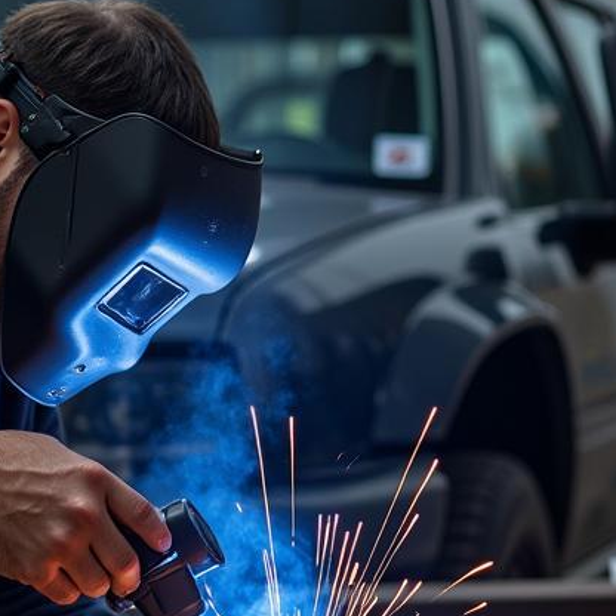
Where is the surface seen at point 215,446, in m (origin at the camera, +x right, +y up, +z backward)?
(-0.15, -0.22, -3.19)

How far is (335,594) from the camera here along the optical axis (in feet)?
9.94

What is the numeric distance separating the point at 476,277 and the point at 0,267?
1.91 metres

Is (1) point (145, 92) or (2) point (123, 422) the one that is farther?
(2) point (123, 422)

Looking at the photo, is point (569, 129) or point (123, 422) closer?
point (123, 422)

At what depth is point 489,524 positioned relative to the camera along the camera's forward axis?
365 centimetres

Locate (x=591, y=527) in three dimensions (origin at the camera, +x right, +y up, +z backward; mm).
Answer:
(649, -503, -4570)

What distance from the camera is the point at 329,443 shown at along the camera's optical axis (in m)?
3.36

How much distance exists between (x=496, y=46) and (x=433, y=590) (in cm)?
188

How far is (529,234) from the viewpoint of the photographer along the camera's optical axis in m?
4.18

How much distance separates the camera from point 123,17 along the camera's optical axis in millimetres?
2079

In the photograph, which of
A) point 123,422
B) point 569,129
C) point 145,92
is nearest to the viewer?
point 145,92

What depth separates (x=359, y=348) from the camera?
340 cm

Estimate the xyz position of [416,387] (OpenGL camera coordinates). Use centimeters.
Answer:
(19, -14, -349)

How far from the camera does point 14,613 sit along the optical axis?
2.38 m

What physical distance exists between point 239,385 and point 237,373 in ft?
0.06

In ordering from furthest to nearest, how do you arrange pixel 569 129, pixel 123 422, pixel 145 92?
1. pixel 569 129
2. pixel 123 422
3. pixel 145 92

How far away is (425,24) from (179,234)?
2.41m

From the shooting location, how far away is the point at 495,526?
366cm

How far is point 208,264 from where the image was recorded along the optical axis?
2.04 metres

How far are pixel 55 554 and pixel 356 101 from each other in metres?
2.58

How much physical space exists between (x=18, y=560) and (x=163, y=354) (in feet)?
4.81

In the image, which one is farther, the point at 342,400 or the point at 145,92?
the point at 342,400
